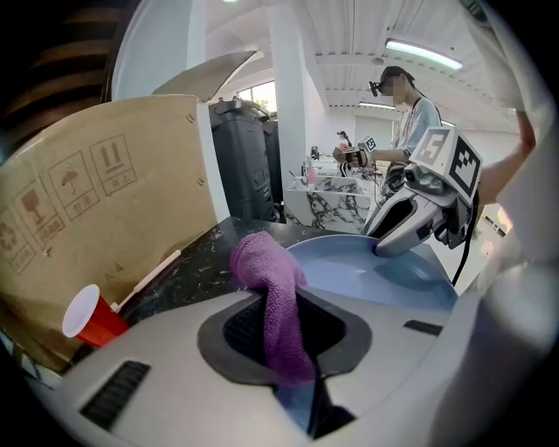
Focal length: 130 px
more distant of the spot at pixel (176, 240) / the spot at pixel (333, 253): spot at pixel (176, 240)
the spot at pixel (400, 263) depth value (metres): 0.15
lens-to-spot at pixel (212, 225) distance (metres): 0.32
depth reading for the spot at pixel (170, 225) (metres): 0.21
the spot at pixel (225, 230) z-depth (metres): 0.30
the spot at pixel (298, 196) z distance from camera (metres): 0.72
